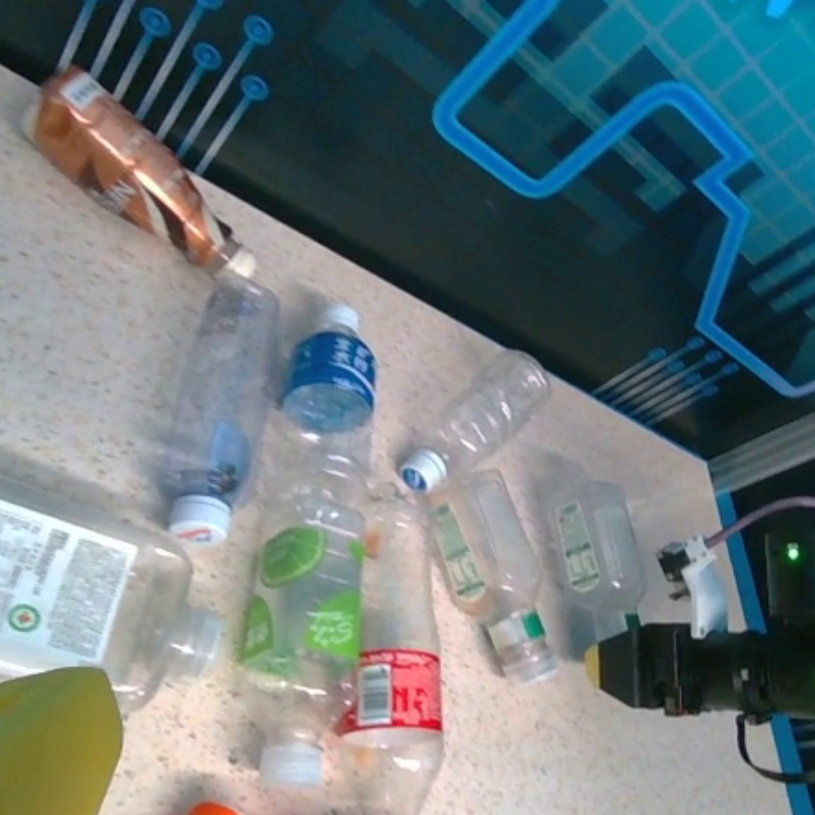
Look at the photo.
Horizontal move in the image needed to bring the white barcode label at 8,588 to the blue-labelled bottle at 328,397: right.
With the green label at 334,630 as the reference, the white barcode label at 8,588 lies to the left in the picture.
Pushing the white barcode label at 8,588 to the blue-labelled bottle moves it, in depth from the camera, farther
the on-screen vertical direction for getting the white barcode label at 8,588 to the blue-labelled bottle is up
